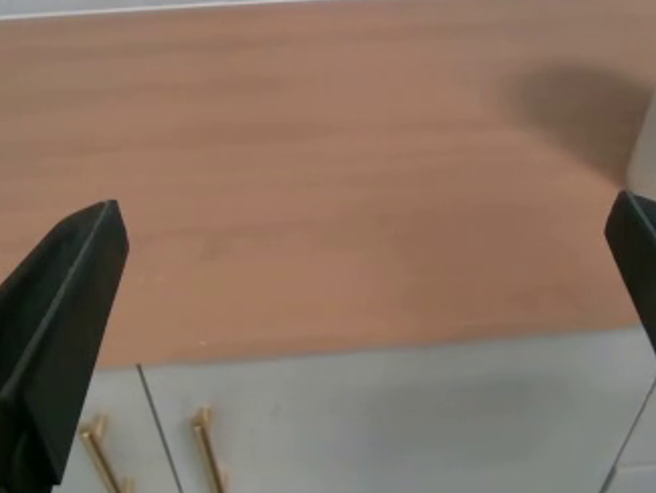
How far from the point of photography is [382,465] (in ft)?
1.812

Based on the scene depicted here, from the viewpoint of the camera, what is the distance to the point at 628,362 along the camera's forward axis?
48.2 centimetres

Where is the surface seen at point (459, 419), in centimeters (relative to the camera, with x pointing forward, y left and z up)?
(50.9, -10.1, -13.5)

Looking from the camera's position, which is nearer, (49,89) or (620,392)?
(620,392)

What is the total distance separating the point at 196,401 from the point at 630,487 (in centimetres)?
45.3

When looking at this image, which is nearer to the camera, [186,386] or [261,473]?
[186,386]

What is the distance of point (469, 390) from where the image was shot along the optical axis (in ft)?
1.560

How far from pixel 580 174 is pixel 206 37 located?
47.0 cm

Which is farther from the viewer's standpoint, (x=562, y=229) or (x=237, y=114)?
(x=237, y=114)

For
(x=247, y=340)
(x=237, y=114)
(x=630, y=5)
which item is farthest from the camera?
(x=630, y=5)

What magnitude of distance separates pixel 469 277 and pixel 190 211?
0.733ft

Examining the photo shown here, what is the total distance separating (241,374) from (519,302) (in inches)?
7.56

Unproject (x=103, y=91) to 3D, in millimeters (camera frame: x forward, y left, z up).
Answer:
(678, 236, 161)

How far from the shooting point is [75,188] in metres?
0.544

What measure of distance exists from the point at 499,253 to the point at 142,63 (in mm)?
472

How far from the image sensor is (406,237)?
1.614 feet

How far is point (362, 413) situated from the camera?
1.583ft

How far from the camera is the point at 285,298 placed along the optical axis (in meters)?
0.445

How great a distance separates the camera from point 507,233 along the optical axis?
0.495 m

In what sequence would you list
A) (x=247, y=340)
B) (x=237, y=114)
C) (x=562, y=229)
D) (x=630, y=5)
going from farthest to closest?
(x=630, y=5) > (x=237, y=114) > (x=562, y=229) > (x=247, y=340)

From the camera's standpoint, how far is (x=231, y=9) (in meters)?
0.856

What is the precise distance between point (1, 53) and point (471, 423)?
26.15 inches

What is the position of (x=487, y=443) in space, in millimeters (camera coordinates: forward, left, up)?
(545, -132, -165)
